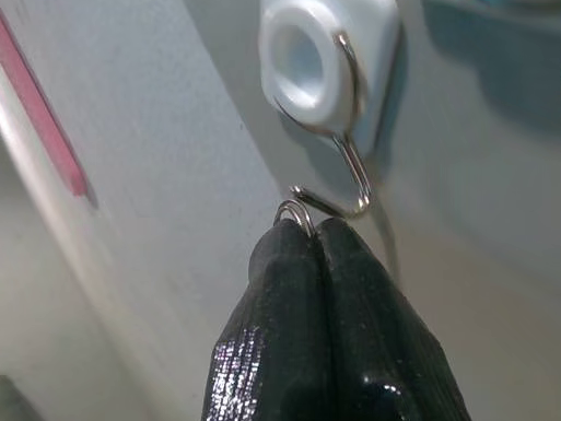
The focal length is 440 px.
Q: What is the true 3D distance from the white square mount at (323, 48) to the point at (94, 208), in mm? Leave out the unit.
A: 539
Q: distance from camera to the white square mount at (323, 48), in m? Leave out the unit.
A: 0.099
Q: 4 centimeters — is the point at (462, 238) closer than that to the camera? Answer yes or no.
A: No
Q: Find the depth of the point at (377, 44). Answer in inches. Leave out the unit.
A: 3.6
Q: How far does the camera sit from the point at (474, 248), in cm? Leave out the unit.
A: 9.5
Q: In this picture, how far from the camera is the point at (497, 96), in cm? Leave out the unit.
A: 7.6
